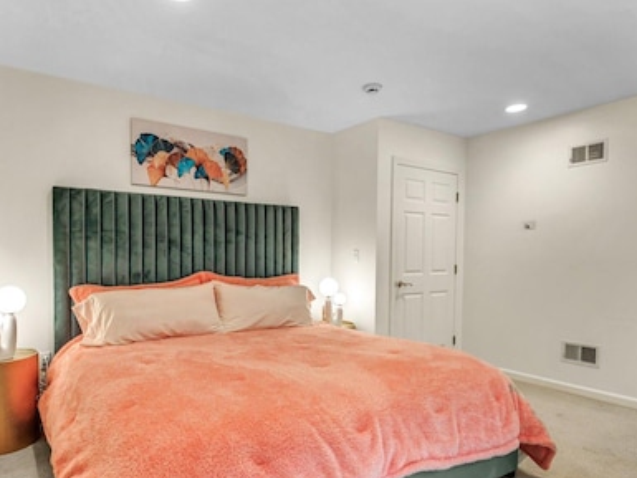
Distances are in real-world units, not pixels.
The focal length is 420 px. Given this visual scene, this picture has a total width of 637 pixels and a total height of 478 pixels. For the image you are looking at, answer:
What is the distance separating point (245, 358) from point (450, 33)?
221 centimetres

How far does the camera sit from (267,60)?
2.86 metres

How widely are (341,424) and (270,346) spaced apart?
3.44ft

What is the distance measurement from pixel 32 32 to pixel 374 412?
2.79 meters

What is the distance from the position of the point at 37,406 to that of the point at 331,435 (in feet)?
6.88

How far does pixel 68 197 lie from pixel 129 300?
2.96 ft

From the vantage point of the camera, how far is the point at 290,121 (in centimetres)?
413

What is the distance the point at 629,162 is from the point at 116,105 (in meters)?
4.15

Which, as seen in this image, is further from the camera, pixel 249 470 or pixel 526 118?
pixel 526 118

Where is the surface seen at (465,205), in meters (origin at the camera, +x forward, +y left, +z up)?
(4.89, -1.60, 0.34)

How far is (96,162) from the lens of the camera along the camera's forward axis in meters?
3.09

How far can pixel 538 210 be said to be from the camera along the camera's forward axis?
4267 mm

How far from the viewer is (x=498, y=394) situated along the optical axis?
2168 millimetres

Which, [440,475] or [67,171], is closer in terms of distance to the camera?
[440,475]

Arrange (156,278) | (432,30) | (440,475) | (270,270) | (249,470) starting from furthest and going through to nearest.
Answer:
(270,270) > (156,278) > (432,30) > (440,475) > (249,470)

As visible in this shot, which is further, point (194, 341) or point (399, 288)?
point (399, 288)

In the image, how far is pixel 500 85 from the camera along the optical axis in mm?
3403

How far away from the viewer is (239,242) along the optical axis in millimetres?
3693

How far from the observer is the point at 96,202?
2.97 m

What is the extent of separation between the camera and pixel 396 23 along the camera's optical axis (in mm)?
2489

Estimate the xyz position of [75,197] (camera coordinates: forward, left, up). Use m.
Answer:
(2.89, 1.77, 0.29)

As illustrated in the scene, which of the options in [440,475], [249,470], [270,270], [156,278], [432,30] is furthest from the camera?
[270,270]

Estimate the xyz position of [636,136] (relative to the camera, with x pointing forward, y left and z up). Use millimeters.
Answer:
(3719, -2515, 799)
